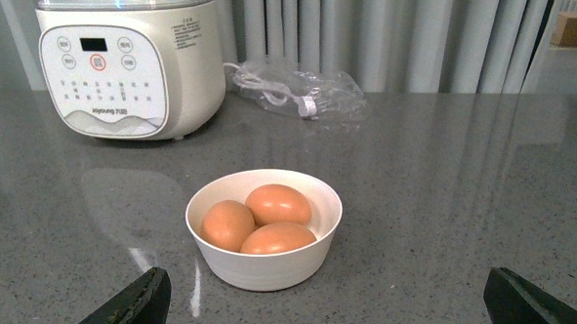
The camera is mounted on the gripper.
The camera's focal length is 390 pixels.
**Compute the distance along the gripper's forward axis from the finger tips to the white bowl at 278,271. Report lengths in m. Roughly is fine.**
0.12 m

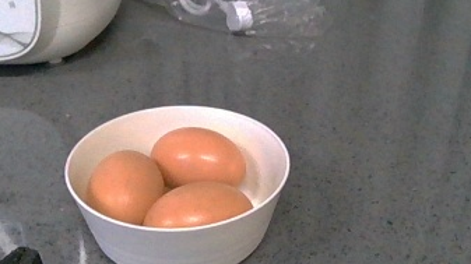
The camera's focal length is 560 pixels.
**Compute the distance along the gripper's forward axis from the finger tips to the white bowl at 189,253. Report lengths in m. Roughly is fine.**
0.12 m

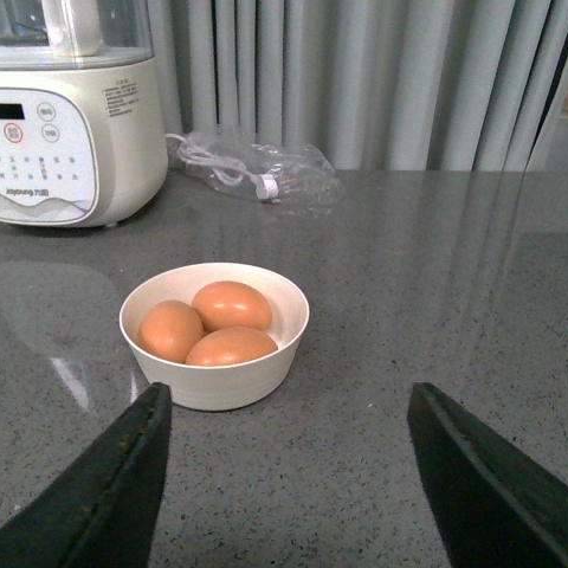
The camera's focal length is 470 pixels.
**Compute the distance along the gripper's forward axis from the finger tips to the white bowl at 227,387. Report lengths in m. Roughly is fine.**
0.12 m

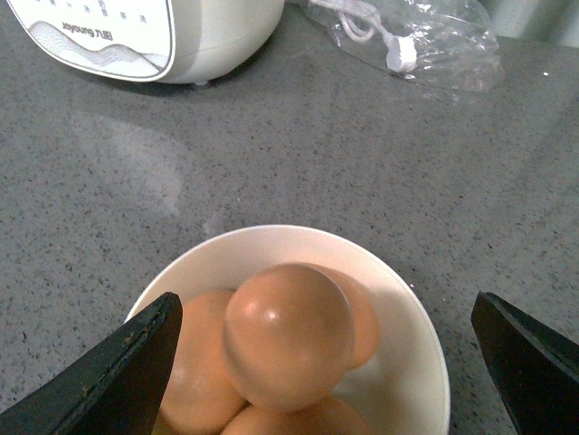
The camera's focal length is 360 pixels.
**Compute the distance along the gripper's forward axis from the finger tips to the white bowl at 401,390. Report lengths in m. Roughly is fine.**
0.01 m

